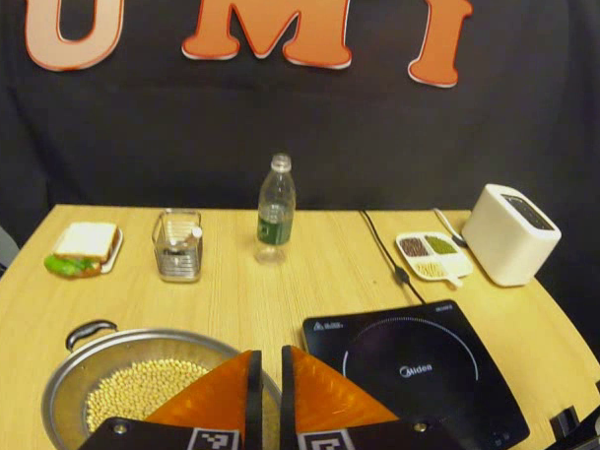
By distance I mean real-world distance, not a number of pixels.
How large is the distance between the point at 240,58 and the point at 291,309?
1.543 feet

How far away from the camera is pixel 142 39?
39.4cm

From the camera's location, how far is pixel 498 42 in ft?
1.539

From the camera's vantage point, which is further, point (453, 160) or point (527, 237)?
point (453, 160)

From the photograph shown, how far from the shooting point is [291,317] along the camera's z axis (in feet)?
1.429

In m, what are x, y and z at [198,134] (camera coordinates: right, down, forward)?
(-0.190, -0.193, 0.548)

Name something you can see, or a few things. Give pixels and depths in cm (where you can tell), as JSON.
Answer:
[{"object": "black induction cooktop", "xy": [418, 367]}, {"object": "shallow steel pot", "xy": [112, 376], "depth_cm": 27.1}, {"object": "white toaster", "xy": [510, 232], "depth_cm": 48.6}, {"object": "cord", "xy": [386, 259]}, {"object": "water bottle", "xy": [277, 205]}, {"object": "glass container", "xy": [178, 245]}]

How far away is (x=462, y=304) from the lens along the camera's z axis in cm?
48.3

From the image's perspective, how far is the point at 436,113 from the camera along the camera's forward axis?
0.572m

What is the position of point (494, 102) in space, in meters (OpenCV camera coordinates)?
(0.448, -0.295, 0.562)

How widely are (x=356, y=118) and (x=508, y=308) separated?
51.0cm

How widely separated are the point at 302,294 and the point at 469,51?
62.2 centimetres

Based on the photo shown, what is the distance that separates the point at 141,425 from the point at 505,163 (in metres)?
0.868

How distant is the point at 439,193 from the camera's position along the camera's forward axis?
71.6 centimetres

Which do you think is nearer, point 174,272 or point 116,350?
point 116,350

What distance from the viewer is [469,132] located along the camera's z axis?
1.991 ft

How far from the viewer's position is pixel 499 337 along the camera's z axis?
423 mm

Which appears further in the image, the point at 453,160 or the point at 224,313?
the point at 453,160
